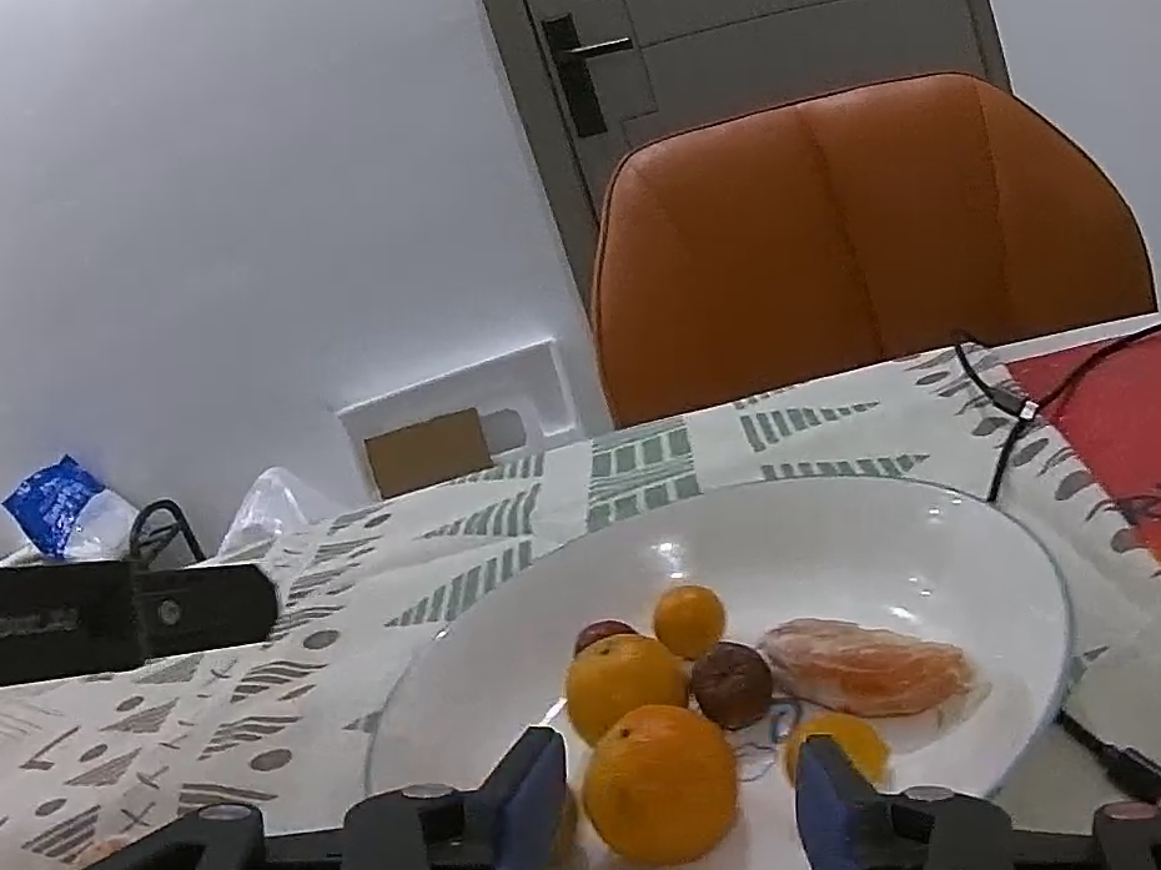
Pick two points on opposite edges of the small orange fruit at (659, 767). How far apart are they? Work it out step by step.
Physical size ~ 4.1 cm
Endpoints: (659, 705), (659, 864)
Size in the image = 864 - 705 = 159 px
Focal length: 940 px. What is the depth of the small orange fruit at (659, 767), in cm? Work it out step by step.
Distance from the camera = focal length * physical size / size in the image = 940 * 4.1 / 159 = 24.2 cm
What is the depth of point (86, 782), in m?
0.359
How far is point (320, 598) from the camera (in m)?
0.464
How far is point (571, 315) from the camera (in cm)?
171.5
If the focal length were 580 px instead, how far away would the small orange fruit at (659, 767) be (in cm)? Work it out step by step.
Distance from the camera = focal length * physical size / size in the image = 580 * 4.1 / 159 = 15.0 cm
